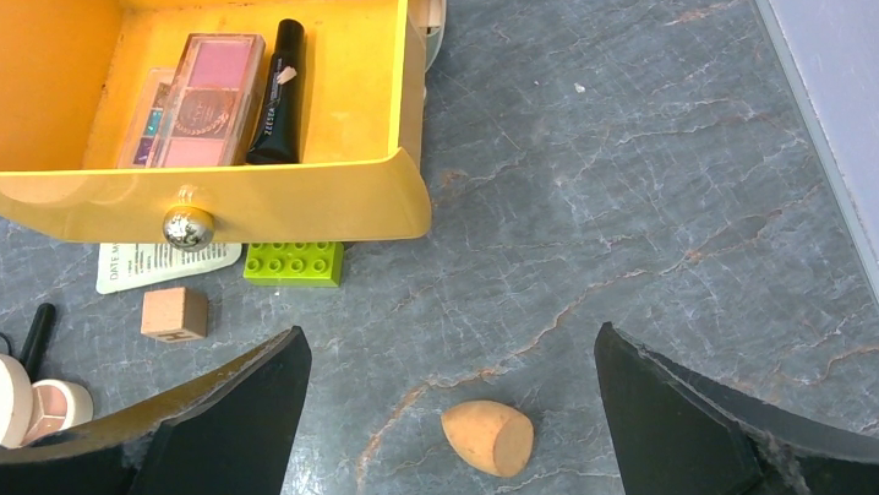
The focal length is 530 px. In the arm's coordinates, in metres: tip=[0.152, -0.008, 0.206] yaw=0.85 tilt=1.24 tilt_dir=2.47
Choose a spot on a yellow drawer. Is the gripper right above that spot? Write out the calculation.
Yellow drawer: at (71, 39)
Going straight down, the gripper lands at: (487, 406)
Error right in the image ≈ -0.231 m
Error up in the image ≈ 0.198 m
Image right, in the arm's axes = (cos(yaw), sin(yaw)) = (cos(0.85), sin(0.85)) = (0.660, 0.751)
Image up, in the arm's axes = (-sin(yaw), cos(yaw)) = (-0.751, 0.660)
Move = error right * image right + error up * image up = -0.231 * (0.660, 0.751) + 0.198 * (-0.751, 0.660) = (-0.301, -0.043) m
Goal = tip + move = (0.152, -0.008) + (-0.301, -0.043) = (-0.149, -0.051) m
Distance to move = sqrt((-0.301)^2 + (-0.043)^2) = 0.304 m
Lined up (within 0.02 m)? 0.304 >= 0.02, so no
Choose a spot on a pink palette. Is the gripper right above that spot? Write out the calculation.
Pink palette: at (212, 103)
Going straight down, the gripper lands at: (487, 406)
Error right in the image ≈ -0.146 m
Error up in the image ≈ 0.157 m
Image right, in the arm's axes = (cos(yaw), sin(yaw)) = (cos(0.85), sin(0.85)) = (0.660, 0.751)
Image up, in the arm's axes = (-sin(yaw), cos(yaw)) = (-0.751, 0.660)
Move = error right * image right + error up * image up = -0.146 * (0.660, 0.751) + 0.157 * (-0.751, 0.660) = (-0.214, -0.006) m
Goal = tip + move = (0.152, -0.008) + (-0.214, -0.006) = (-0.062, -0.014) m
Distance to move = sqrt((-0.214)^2 + (-0.006)^2) = 0.214 m
Lined up (within 0.02 m)? 0.214 >= 0.02, so no
